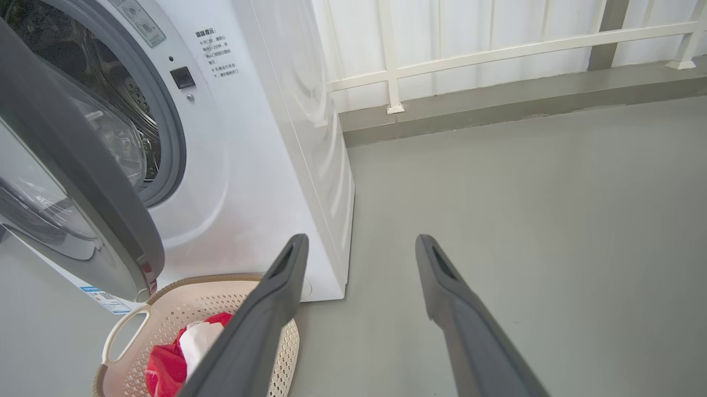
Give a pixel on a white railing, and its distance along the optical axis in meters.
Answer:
(497, 53), 1.112 meters

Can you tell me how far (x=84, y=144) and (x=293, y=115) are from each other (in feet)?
0.862

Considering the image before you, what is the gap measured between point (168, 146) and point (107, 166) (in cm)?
20.3

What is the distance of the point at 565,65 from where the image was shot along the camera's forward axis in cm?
124.7

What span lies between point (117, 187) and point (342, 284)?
1.478 feet

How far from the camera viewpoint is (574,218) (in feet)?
2.243

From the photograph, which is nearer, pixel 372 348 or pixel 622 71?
pixel 372 348

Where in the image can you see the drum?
(135, 99)

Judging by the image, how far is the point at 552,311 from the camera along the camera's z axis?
0.515 m

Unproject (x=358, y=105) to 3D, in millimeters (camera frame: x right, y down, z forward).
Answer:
(36, -596, 1383)

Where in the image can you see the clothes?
(165,366)

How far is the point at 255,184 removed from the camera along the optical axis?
16.27 inches

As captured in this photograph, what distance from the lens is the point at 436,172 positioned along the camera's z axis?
3.227ft

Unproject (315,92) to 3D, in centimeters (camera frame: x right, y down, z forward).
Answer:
(-7.6, -26.7, 55.9)

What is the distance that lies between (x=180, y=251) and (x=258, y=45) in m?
0.398

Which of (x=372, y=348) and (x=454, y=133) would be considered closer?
(x=372, y=348)

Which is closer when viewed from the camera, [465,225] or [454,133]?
[465,225]

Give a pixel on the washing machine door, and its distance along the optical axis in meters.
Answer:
[72,165], 0.197 meters

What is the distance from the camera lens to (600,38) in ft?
3.350

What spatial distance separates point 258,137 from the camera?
365mm

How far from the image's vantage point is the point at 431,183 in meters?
0.933

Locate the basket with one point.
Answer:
(125, 331)
